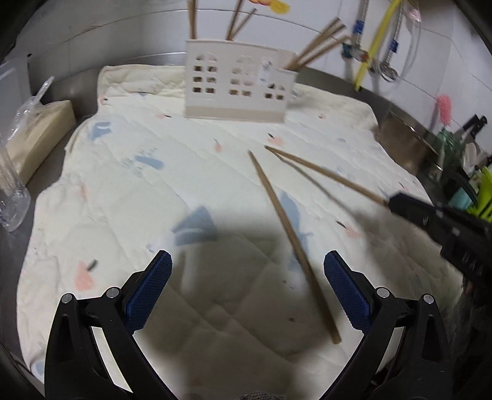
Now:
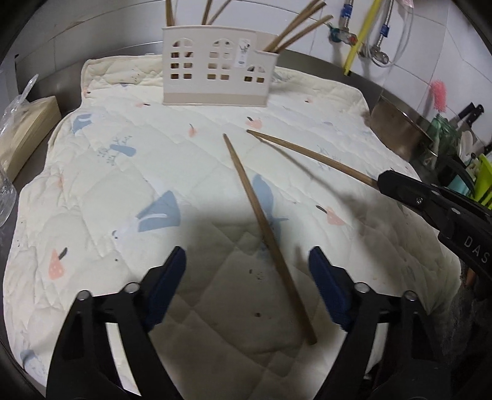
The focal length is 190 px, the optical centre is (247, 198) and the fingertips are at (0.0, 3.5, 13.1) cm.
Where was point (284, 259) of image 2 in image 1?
[312, 270]
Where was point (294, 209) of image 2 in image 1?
[318, 224]
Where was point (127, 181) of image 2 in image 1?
[157, 195]
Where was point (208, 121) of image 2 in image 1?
[231, 137]
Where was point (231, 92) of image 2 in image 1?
[252, 108]
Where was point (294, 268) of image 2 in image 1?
[320, 277]
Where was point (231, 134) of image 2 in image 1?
[256, 151]
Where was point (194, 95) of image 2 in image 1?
[216, 110]
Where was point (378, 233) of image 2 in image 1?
[389, 245]
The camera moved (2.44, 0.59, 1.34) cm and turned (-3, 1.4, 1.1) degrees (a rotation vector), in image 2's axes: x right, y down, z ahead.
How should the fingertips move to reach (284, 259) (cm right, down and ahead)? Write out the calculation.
Same point in image 1: (312, 270)
Lens distortion: too large to triangulate
Depth by eye ~ 13.9 cm
Right of the camera ~ 2.8 cm
Down from the camera ~ 4.7 cm
From the fingertips = (right, down, depth) - fingertips = (2.8, 4.7, 13.9) - (0.0, 3.5, 13.1) = (2.8, 1.2, 0.8) cm
Between the fingers? maybe
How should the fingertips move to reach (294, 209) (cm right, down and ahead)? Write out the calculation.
Same point in image 1: (318, 224)
Lens distortion: too large to triangulate
Depth by eye ~ 17.4 cm
Right of the camera = (x - centre x) * depth / focal length = (294 - 247) * 17.4 / 190 = 4.3 cm
Down from the camera = (y - centre y) * depth / focal length = (209 - 198) * 17.4 / 190 = 1.0 cm
From the fingertips = (right, down, depth) - fingertips = (4.3, 1.0, 17.4) - (0.0, 3.5, 13.1) = (4.3, -2.5, 4.3) cm
Between the fingers? no
